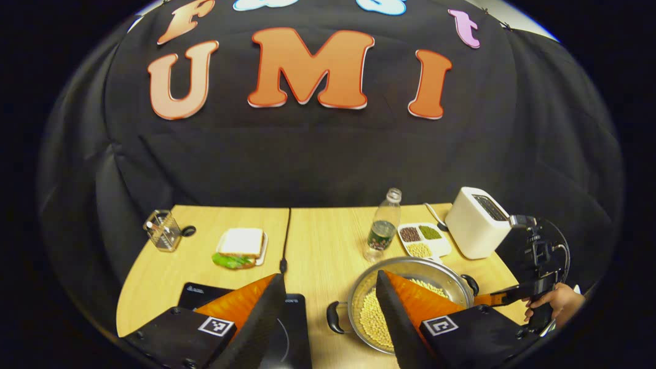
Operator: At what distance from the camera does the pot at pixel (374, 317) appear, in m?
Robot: It's roughly 0.292 m from the lens.
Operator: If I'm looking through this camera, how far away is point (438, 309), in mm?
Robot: Close to 76 mm.
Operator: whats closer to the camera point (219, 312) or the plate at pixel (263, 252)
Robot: Going with point (219, 312).
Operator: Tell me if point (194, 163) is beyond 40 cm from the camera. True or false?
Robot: True
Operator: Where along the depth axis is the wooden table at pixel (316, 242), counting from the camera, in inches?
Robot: 21.4 in, roughly.
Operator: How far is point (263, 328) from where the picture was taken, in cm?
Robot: Close to 7.9 cm.
